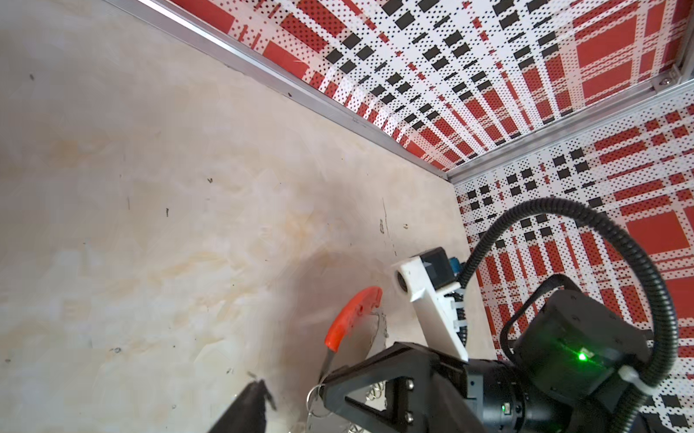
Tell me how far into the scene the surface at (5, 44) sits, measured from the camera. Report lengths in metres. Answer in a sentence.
The depth is 0.19 m.
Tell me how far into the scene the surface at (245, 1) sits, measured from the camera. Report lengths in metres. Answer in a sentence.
The depth is 0.35 m.
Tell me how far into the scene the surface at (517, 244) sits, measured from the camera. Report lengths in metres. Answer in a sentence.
The depth is 0.72 m.
